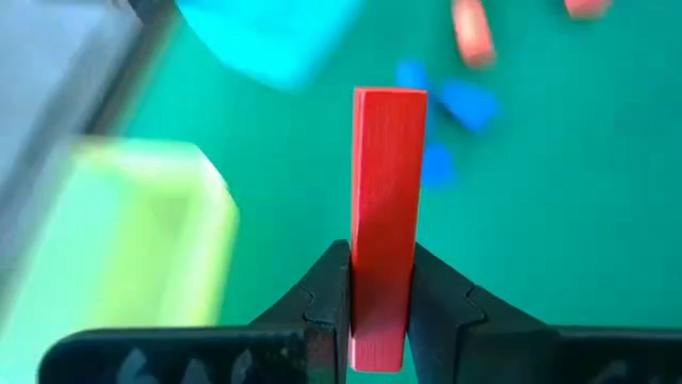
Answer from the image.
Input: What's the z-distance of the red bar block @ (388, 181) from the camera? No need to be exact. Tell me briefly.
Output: It's 8 centimetres away.
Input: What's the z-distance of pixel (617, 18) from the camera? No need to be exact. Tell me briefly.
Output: It's 36 centimetres away.
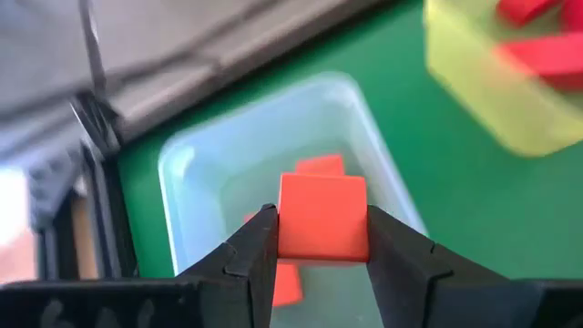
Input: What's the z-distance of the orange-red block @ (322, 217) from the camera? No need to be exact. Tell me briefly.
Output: It's 9 centimetres away.
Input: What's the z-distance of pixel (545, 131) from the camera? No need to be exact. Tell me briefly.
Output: It's 16 centimetres away.
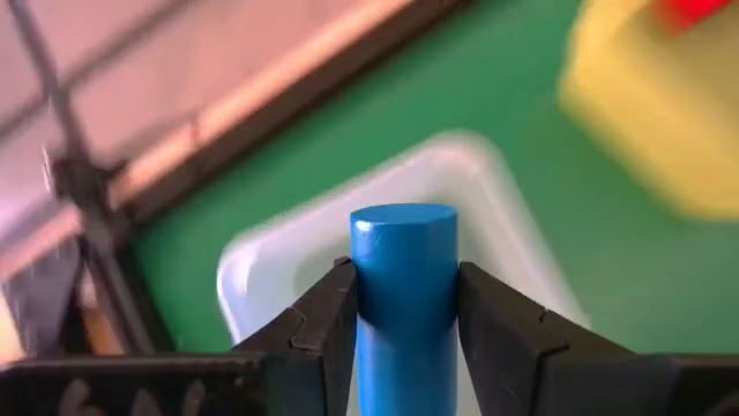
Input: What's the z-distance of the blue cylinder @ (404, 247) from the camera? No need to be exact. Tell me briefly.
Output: It's 9 centimetres away.
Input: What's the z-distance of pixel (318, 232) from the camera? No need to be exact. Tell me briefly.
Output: It's 19 centimetres away.
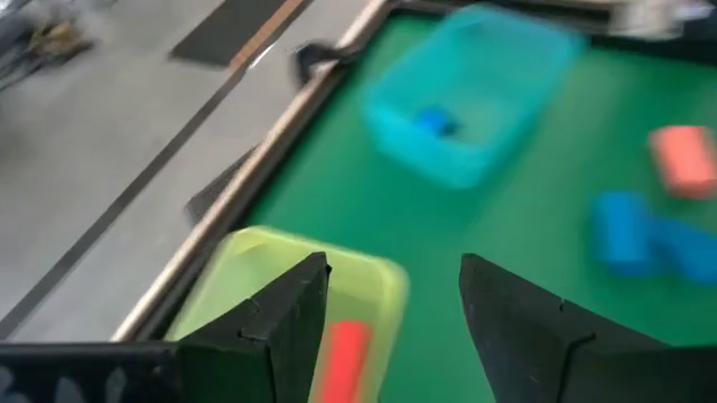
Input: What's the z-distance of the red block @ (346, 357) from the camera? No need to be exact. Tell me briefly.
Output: It's 25 centimetres away.
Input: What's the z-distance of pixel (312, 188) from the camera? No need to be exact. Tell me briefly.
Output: It's 36 centimetres away.
